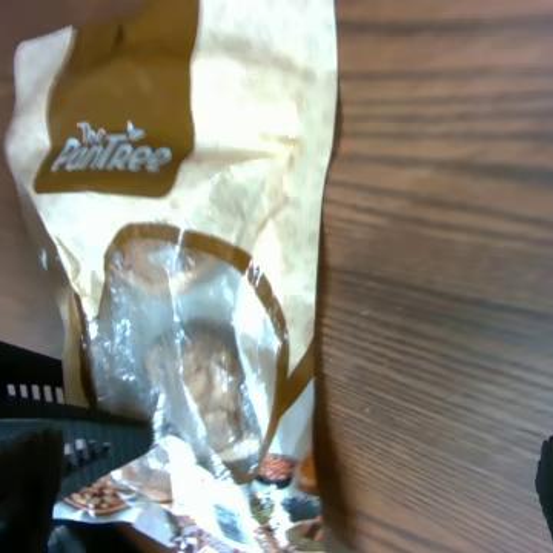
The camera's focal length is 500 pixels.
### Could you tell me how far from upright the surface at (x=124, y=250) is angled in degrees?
71

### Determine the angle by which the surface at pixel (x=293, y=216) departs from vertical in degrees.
50

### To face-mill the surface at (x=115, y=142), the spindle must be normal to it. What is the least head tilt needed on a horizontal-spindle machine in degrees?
55

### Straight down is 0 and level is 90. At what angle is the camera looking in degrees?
49

